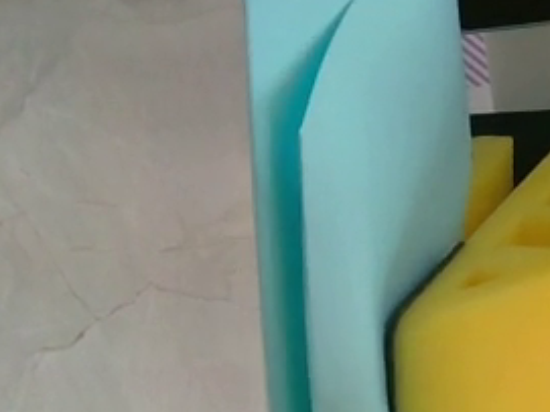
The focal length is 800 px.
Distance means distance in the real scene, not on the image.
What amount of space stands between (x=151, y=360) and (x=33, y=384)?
6.4 cm

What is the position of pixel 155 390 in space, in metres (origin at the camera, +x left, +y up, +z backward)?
(0.048, -0.075, -0.332)

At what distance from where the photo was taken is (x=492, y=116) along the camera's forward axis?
165 millimetres

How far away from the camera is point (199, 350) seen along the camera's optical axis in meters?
0.364

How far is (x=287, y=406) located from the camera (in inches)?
3.27

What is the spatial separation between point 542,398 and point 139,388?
0.809 ft

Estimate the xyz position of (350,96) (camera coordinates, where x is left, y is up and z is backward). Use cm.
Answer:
(-0.9, 1.3, -9.3)

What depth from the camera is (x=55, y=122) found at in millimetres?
298

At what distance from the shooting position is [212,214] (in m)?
0.384

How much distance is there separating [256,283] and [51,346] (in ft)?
0.474

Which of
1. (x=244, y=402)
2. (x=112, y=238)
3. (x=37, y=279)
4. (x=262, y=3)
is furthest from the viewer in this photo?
(x=244, y=402)

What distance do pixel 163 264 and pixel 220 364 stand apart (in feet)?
0.202

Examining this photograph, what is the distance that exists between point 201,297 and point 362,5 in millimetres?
282

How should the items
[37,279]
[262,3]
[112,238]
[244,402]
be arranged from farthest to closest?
[244,402] > [112,238] > [37,279] > [262,3]

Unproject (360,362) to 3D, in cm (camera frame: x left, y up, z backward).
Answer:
(-1.0, -1.8, -9.3)

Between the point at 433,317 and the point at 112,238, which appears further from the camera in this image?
the point at 112,238

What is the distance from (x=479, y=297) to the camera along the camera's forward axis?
0.096 meters

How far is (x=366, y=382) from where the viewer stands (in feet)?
0.307

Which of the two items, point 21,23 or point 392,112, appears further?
point 21,23

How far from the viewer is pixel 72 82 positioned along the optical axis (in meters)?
0.307

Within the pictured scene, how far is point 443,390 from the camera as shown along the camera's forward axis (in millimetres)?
97

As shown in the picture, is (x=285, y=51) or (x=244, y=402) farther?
(x=244, y=402)
